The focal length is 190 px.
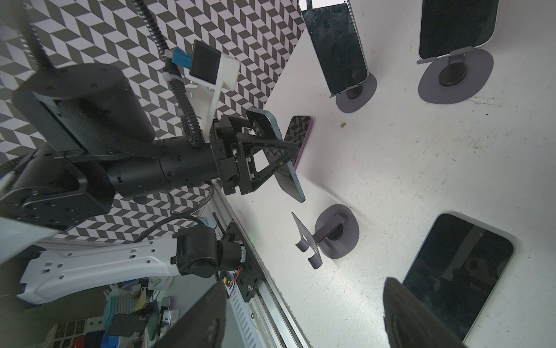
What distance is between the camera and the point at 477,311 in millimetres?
198

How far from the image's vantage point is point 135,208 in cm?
59.3

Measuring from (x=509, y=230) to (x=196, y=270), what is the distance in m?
0.472

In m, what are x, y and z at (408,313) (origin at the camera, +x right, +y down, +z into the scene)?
(0.039, 0.044, 0.070)

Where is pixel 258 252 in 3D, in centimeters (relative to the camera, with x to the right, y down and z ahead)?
(-9.4, 14.7, 44.2)

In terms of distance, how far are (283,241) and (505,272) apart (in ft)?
1.059

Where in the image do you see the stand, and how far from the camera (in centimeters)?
(334, 232), 33.0 centimeters

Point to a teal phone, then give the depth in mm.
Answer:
[291, 181], 290 mm

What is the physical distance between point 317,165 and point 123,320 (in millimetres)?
768

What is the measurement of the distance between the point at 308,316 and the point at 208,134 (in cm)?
30.5

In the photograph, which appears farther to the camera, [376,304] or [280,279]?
[280,279]

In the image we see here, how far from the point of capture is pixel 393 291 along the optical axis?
0.260 feet

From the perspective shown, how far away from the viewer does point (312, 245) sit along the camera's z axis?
301 mm

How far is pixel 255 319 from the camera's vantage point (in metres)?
0.393

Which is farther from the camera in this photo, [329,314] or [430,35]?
[329,314]

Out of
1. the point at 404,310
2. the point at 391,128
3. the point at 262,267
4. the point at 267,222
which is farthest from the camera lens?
the point at 267,222

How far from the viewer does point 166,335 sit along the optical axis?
6.1cm

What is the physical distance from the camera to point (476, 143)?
0.246m

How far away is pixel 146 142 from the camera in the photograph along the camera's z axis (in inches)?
7.70
